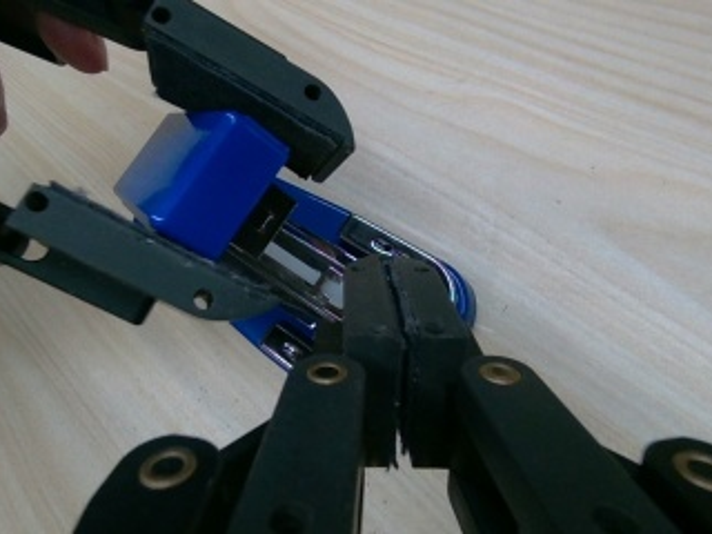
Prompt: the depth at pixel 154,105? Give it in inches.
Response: 9.1 in from the camera.

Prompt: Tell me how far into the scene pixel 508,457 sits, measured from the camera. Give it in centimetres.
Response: Roughly 5.1 cm from the viewpoint.

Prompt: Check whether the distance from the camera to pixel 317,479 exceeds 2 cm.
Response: yes

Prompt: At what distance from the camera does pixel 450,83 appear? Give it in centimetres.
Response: That's 19.6 cm.

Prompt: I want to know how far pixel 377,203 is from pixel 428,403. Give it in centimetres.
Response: That's roughly 11.9 cm.

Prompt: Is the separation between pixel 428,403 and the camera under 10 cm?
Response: yes

